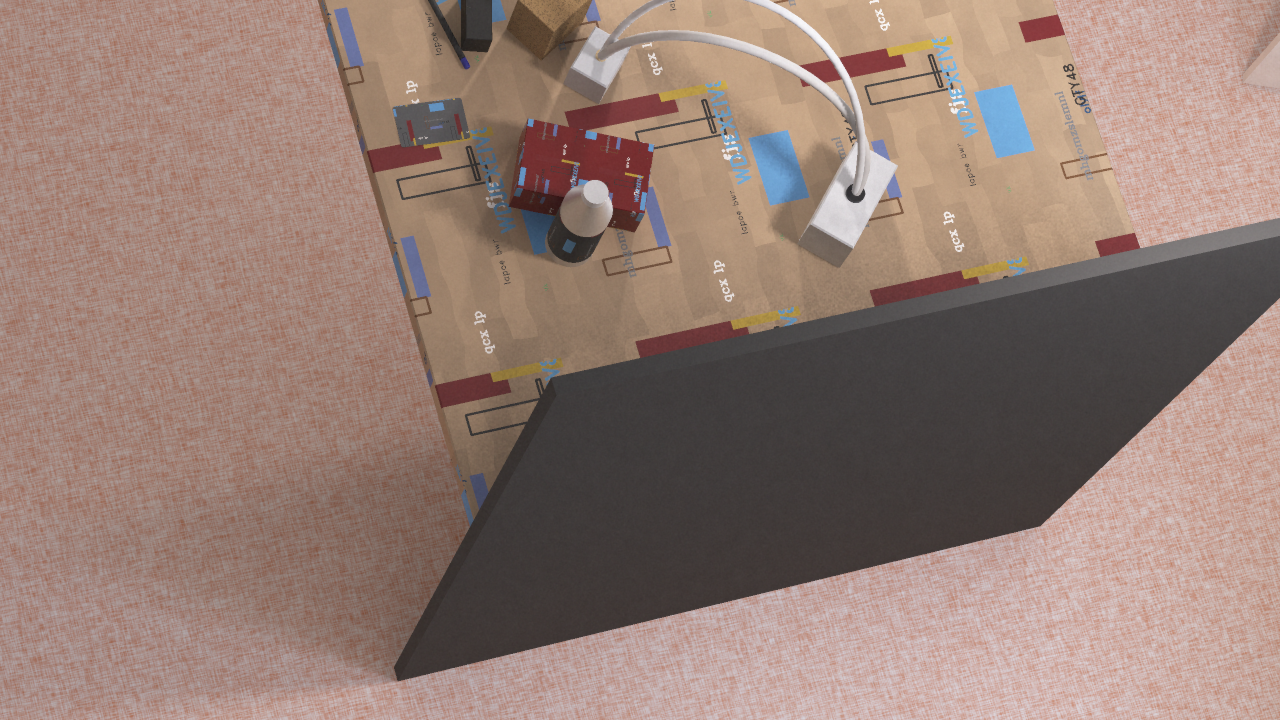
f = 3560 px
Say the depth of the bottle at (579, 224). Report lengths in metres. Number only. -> 4.2
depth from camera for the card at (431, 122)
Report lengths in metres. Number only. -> 4.3
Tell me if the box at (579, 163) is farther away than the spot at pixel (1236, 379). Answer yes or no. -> No.
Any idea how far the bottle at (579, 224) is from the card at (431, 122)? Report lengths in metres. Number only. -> 0.3
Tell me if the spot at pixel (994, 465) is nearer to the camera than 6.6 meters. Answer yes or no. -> Yes.
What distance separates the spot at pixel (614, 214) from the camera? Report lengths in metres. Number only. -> 4.3
